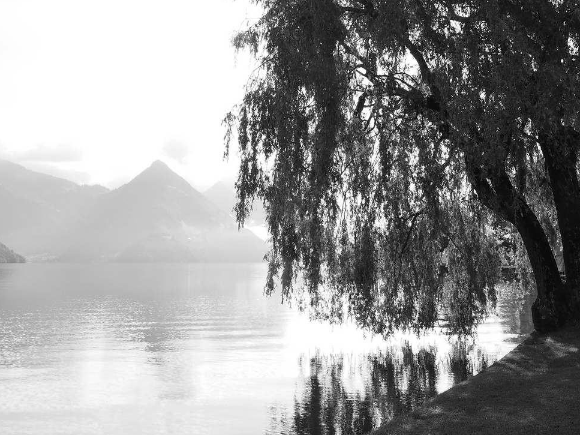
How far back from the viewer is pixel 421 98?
1661 cm

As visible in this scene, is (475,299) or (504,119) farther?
(475,299)

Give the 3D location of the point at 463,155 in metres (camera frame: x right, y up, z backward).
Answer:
(4.62, 1.65, -17.17)

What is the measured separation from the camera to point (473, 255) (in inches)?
801

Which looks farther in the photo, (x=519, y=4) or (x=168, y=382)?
(x=168, y=382)

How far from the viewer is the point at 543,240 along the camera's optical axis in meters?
18.5

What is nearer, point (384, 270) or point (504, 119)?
point (504, 119)

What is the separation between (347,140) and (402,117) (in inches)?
63.6

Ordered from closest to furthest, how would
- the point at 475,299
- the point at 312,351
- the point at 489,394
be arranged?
the point at 489,394, the point at 475,299, the point at 312,351

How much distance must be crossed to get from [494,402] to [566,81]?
22.6ft

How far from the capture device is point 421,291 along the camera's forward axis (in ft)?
65.9

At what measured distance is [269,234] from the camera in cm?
1922

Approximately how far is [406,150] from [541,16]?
4834 millimetres

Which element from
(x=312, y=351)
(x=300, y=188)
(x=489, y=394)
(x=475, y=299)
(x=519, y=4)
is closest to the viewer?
(x=489, y=394)

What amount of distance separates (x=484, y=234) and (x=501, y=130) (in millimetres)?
7672

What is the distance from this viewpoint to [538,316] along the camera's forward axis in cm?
1861

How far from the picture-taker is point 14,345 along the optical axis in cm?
3428

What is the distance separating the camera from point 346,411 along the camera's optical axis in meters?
16.4

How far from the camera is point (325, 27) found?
16.5 m

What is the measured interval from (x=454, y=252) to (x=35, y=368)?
57.4 feet

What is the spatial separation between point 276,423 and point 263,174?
6.48 m

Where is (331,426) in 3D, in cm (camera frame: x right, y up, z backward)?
(95, -472, -1506)

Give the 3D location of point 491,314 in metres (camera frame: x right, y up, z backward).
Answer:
(11.38, -5.47, -36.73)
